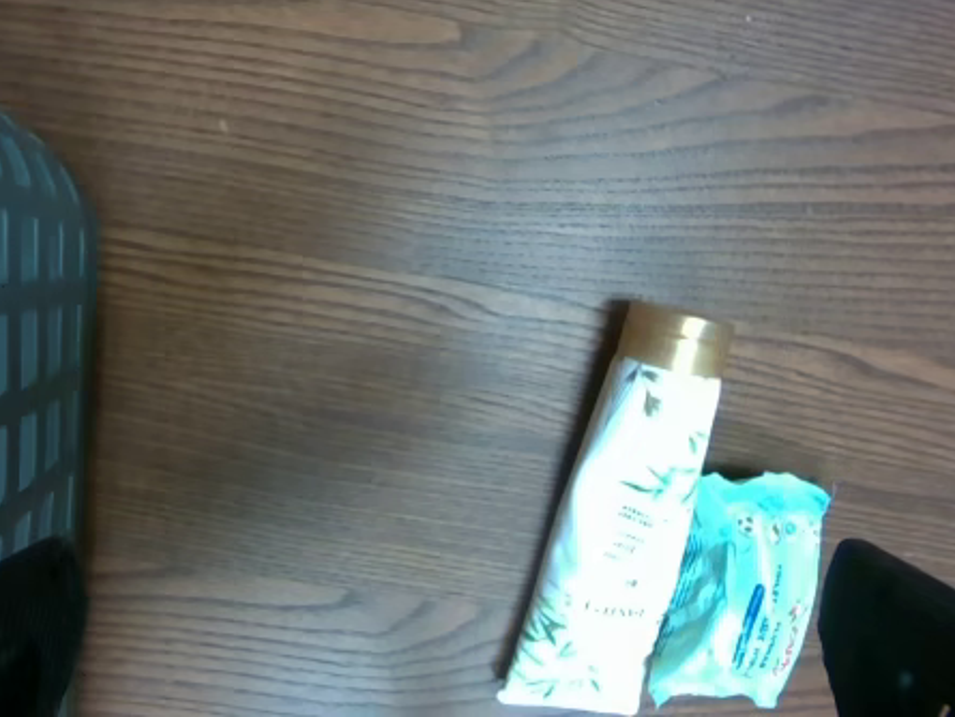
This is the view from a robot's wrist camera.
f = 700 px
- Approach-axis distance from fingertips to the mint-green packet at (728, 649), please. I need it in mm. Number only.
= 160
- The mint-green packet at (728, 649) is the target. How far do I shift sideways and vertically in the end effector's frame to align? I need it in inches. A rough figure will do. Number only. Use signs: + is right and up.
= [5, -8]
